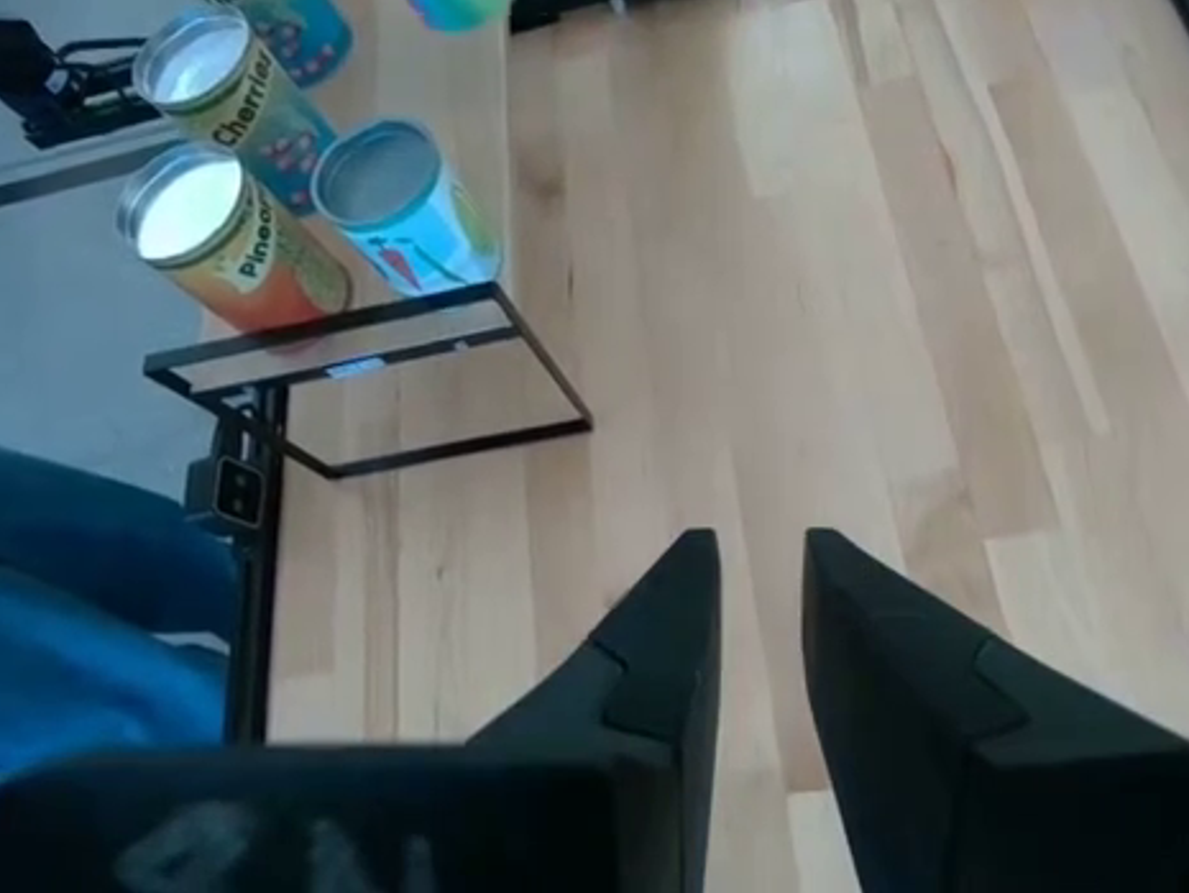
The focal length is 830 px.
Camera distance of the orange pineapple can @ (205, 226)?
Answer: The z-distance from the camera to the orange pineapple can @ (205, 226) is 382 mm.
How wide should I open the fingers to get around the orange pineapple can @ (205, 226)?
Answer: To fit around the orange pineapple can @ (205, 226), the fingers should spread 59 mm.
